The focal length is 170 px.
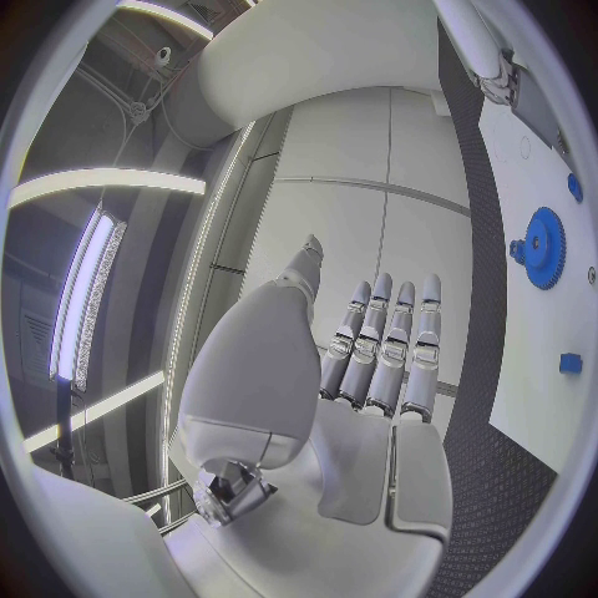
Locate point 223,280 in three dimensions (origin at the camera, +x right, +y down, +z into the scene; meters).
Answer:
(-0.800, -0.166, 1.620)

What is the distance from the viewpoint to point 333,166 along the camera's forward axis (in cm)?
95.9

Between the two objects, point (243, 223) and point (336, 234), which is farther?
point (243, 223)

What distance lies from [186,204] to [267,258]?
3.717 ft

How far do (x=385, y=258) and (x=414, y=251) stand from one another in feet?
0.50

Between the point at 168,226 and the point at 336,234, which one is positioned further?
the point at 168,226

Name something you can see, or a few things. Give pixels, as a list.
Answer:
- blue gear (543,247)

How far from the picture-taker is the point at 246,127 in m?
1.52

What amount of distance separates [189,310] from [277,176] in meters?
1.27

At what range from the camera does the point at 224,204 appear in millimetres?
1632

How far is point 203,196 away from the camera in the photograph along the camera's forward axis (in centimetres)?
136.7

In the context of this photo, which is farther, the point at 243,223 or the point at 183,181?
the point at 243,223

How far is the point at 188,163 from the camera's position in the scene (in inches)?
55.59

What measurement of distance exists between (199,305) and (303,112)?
1.78 meters

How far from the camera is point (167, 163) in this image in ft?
3.94

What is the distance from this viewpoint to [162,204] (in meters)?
1.23

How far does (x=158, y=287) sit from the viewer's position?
1.26m

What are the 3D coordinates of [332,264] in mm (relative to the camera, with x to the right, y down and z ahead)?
(160, -157, 894)
